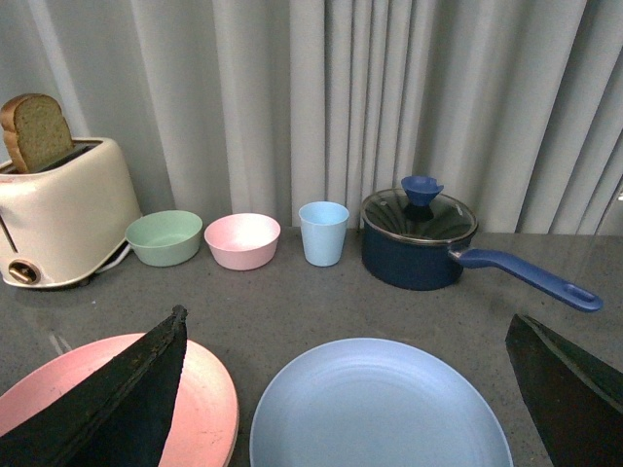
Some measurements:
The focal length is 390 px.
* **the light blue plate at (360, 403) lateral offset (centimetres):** right by 4
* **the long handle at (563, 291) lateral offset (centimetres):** right by 26
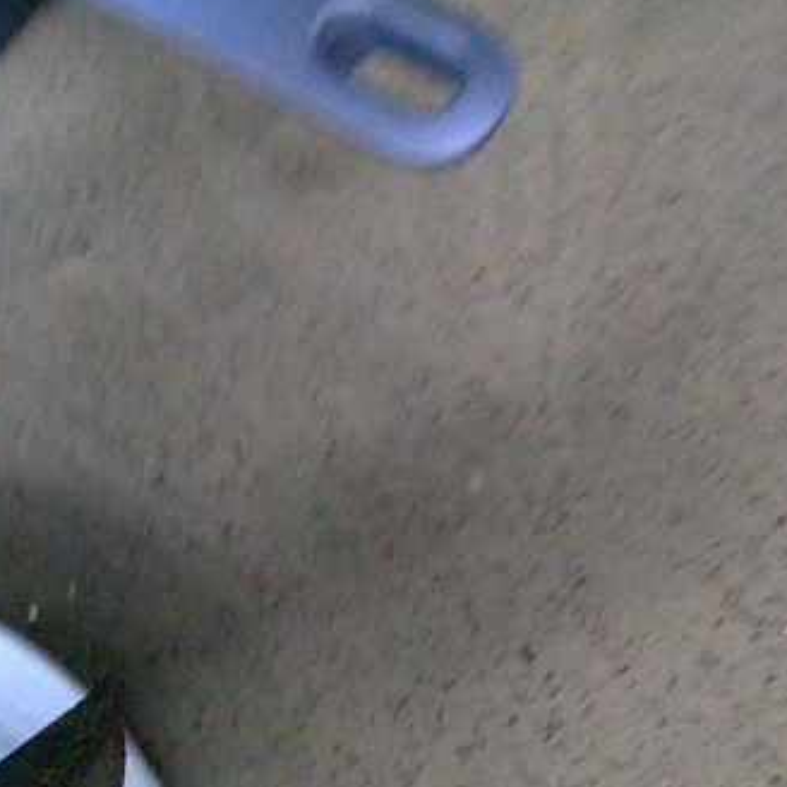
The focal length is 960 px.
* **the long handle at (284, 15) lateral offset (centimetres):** left by 4
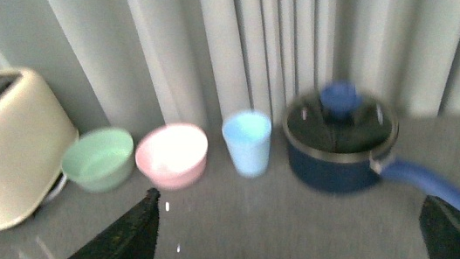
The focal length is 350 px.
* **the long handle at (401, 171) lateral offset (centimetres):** right by 17
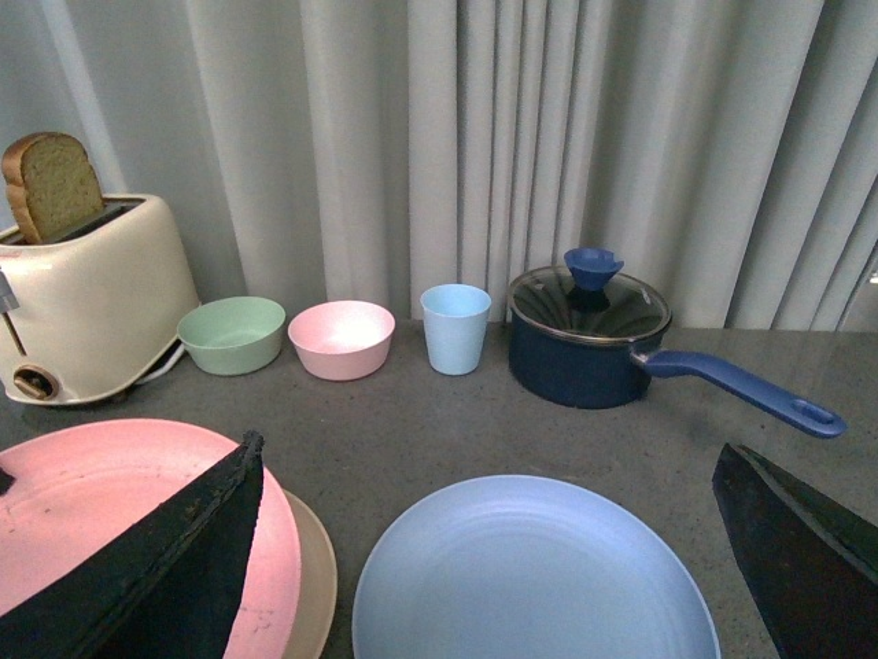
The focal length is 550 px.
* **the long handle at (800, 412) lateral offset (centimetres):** right by 26
